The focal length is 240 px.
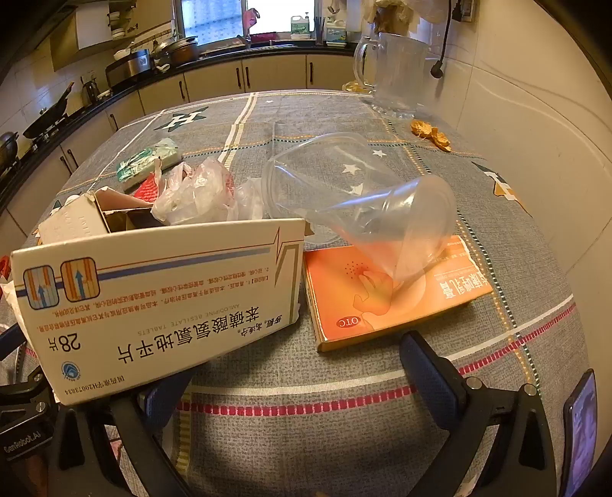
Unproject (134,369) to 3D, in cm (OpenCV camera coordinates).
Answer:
(-5.5, 3.5, 5.6)

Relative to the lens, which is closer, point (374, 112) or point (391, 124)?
point (391, 124)

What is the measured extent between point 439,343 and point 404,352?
0.028 metres

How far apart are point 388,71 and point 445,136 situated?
0.143 meters

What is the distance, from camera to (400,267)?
96 mm

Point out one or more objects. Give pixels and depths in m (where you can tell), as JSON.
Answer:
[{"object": "tipped clear cup", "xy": [363, 203]}, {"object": "large white tablet box", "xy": [161, 302], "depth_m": 0.062}, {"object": "orange box", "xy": [383, 298], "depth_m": 0.099}]

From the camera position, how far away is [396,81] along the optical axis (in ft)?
0.900

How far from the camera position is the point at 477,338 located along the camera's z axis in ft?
0.352

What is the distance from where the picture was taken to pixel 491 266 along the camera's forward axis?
0.137 m

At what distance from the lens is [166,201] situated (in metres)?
0.126

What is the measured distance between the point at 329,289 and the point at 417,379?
0.188 ft

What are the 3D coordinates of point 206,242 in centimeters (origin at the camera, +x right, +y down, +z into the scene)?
(-3.1, -0.7, 7.1)

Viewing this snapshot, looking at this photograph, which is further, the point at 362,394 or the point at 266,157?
the point at 266,157

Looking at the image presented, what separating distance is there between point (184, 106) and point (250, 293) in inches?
19.87

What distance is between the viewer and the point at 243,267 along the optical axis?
0.275ft

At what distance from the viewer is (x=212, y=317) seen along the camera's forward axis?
79 millimetres

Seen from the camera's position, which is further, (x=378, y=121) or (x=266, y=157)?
(x=378, y=121)

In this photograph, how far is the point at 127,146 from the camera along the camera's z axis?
273 mm
